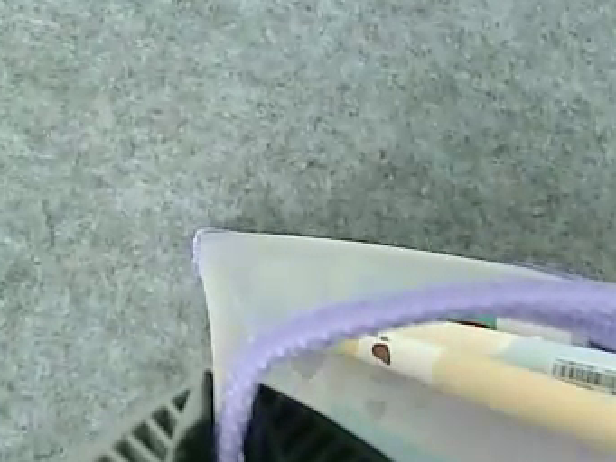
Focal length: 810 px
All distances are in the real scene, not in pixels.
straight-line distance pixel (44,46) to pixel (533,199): 204 mm
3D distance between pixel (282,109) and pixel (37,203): 102 mm
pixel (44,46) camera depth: 314 mm
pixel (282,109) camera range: 328 mm
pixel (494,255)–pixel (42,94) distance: 188 mm
